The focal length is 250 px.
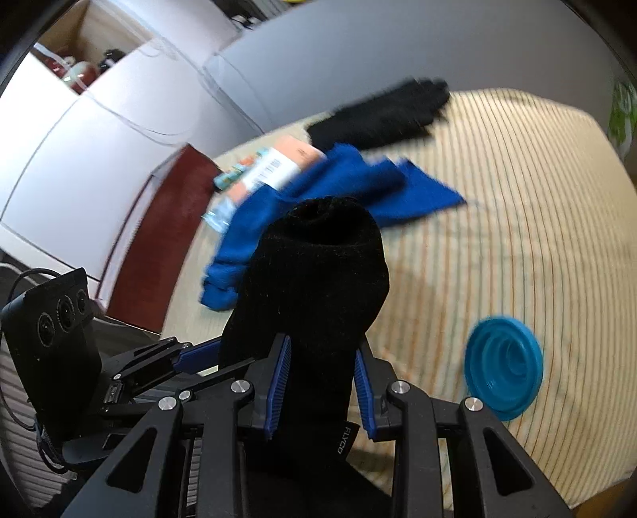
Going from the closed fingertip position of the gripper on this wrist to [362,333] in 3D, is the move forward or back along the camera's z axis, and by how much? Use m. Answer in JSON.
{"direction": "back", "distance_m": 0.024}

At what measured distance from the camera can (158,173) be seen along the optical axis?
1.366ft

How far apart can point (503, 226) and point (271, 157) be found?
0.247 m

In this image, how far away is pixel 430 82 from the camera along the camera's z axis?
225 millimetres

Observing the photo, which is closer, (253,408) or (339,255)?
(253,408)

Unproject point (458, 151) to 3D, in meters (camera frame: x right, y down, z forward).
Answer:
(0.140, -0.127, 0.197)

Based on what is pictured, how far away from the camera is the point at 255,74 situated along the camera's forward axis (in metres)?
0.484

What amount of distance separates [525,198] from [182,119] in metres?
0.707

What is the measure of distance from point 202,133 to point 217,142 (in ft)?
0.191

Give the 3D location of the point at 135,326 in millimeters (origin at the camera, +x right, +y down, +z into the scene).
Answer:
(-270, 72, 279)

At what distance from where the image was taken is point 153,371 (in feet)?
0.446

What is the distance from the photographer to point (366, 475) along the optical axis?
0.426 feet

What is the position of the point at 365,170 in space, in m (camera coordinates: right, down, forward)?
(0.038, -0.090, 0.193)

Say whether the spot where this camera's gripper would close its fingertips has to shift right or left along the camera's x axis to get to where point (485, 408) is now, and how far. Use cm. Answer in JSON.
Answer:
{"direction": "right", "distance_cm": 5.2}

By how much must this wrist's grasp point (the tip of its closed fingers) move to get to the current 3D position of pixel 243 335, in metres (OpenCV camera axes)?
(-0.046, -0.002, 0.007)

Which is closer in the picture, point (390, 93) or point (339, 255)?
point (339, 255)

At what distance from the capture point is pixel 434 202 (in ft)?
0.608

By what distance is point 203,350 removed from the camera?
149mm

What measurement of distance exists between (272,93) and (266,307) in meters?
0.684

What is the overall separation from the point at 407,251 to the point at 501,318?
0.095m

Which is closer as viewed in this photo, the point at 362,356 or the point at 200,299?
the point at 362,356

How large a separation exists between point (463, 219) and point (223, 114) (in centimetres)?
71.4

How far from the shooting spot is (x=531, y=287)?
129 mm

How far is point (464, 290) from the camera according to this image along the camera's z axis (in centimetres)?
15.3

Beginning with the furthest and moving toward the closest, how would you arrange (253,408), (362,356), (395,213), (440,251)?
(395,213) > (440,251) > (362,356) > (253,408)

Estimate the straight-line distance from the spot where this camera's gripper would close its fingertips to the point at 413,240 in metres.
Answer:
0.114

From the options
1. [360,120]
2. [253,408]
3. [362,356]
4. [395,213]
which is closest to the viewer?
[253,408]
